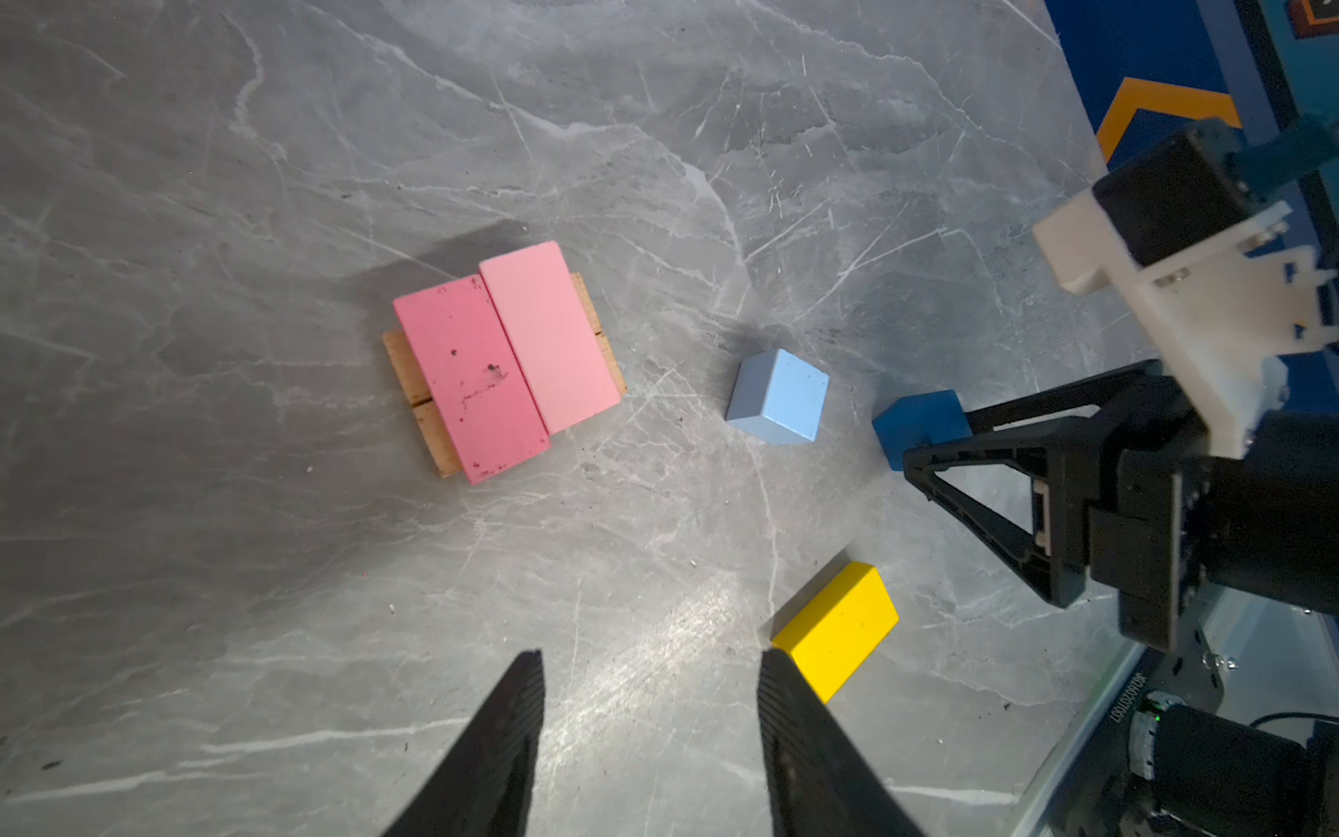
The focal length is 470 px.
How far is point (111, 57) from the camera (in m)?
0.151
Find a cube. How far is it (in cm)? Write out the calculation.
Position in the image: (778, 385)
Edge pixels: (735, 385), (821, 408)
Span in the image = √((821 − 735)² + (408 − 385)²) = 89 px
True span ≈ 3.9 cm
Distance = focal length × true span ÷ span in the image = 470 × 3.9 ÷ 89 = 20.6 cm
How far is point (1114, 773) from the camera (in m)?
0.297
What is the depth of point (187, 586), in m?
0.144
